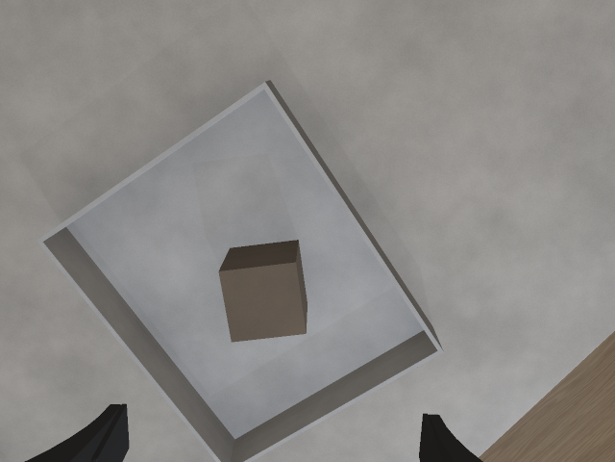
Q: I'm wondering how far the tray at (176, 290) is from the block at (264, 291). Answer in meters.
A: 0.087
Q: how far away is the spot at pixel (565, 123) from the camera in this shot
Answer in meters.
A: 0.396
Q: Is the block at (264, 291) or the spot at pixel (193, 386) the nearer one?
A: block at (264, 291)
